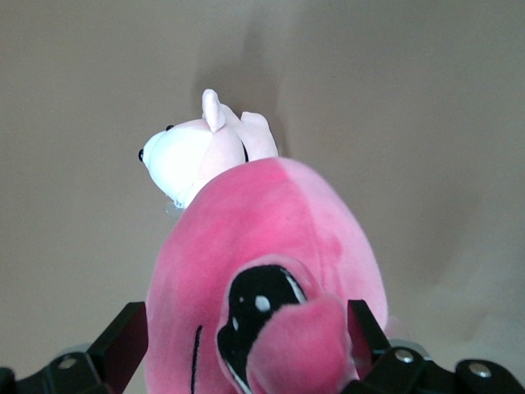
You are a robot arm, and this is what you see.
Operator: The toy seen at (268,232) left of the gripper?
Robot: nope
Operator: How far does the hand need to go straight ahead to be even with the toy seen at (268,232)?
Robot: roughly 7 mm
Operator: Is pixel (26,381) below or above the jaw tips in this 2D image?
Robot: below
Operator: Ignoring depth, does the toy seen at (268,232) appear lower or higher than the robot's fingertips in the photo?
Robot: higher
